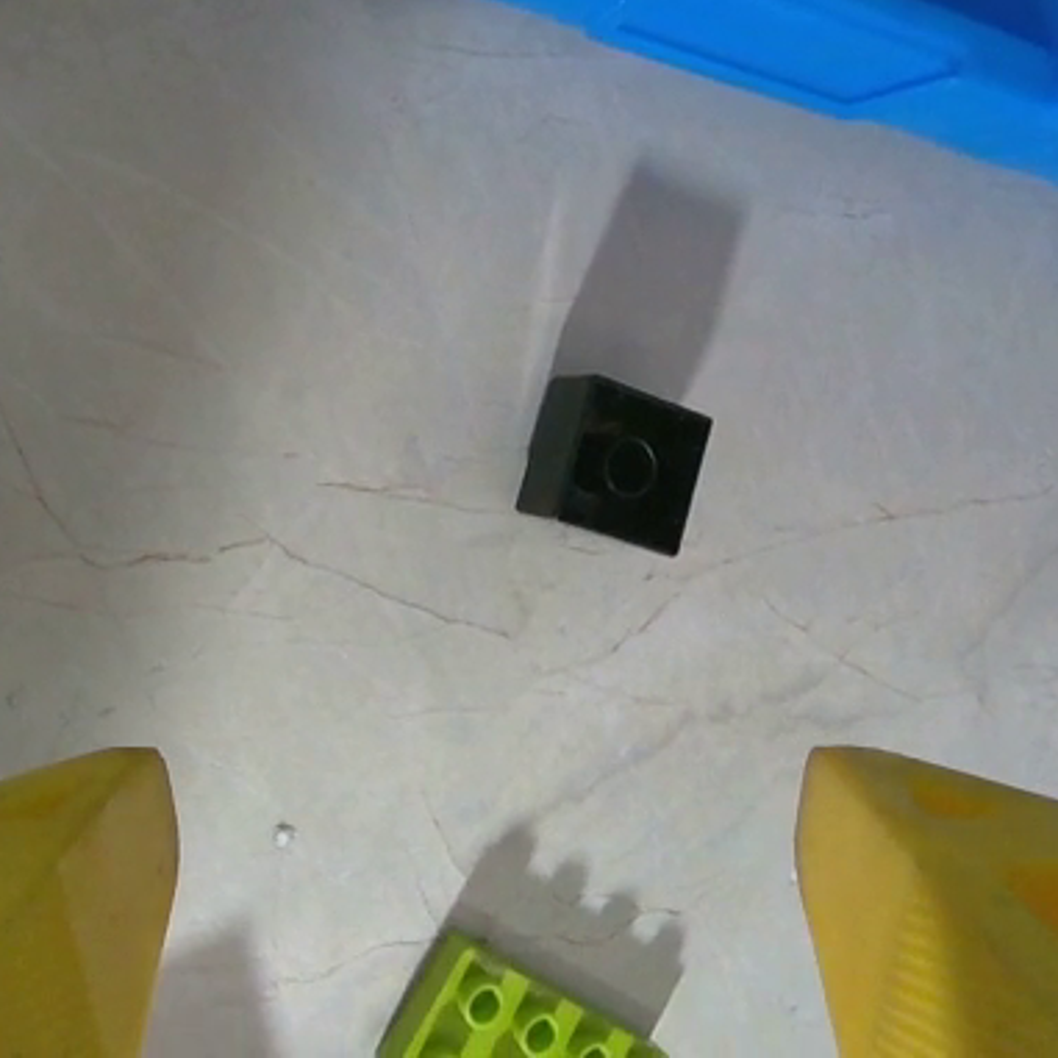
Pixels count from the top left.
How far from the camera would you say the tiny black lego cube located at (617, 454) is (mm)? 230 mm.
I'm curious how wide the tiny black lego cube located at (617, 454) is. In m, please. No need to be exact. 0.04 m.
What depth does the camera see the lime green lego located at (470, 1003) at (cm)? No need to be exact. 23 cm.
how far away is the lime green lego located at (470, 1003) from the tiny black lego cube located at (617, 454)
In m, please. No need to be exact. 0.12 m.
